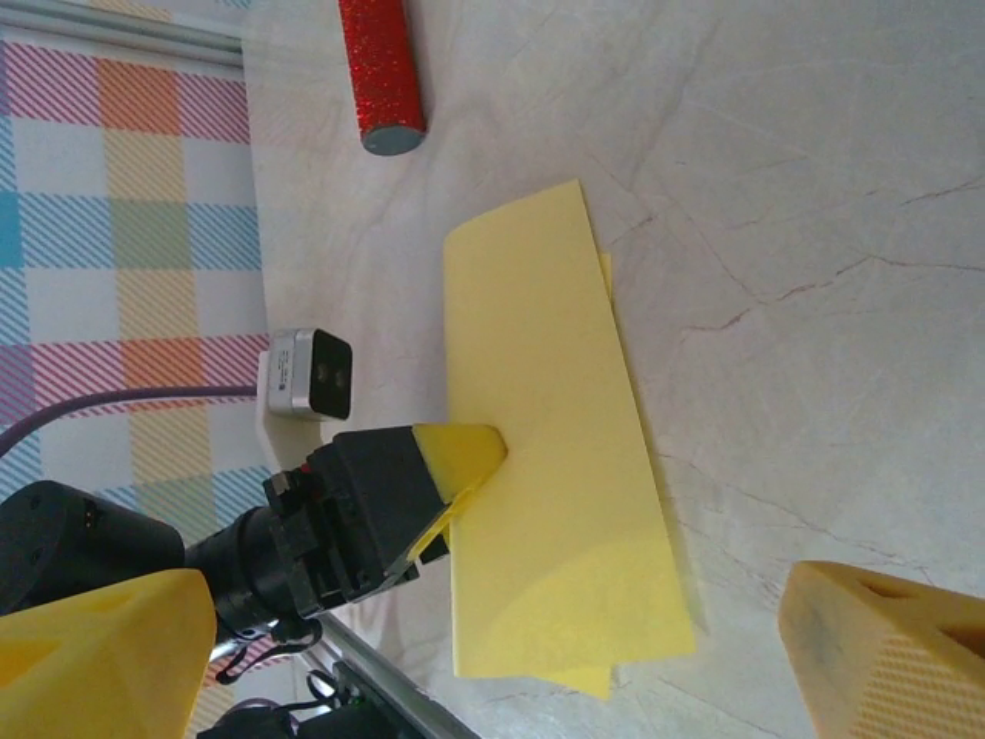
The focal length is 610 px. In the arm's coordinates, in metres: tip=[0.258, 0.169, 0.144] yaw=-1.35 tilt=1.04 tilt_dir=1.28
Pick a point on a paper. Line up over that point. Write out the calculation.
Paper: pixel (554, 433)
Spot straight below the gripper: (890, 488)
Offset right in the image ≈ -0.138 m
Offset up in the image ≈ 0.003 m
Image right, in the arm's axes = (cos(yaw), sin(yaw)) = (cos(-1.35), sin(-1.35)) = (0.219, -0.976)
Image up, in the arm's axes = (-sin(yaw), cos(yaw)) = (0.976, 0.219)
Move = offset right × image right + offset up × image up = -0.138 × (0.219, -0.976) + 0.003 × (0.976, 0.219) = (-0.027, 0.135) m
Goal = tip + move = (0.258, 0.169) + (-0.027, 0.135) = (0.231, 0.304) m
Distance to move = √((-0.027)² + 0.135²) = 0.138 m
Already lined up (within 0.02 m)? 0.138 ≥ 0.02, so no
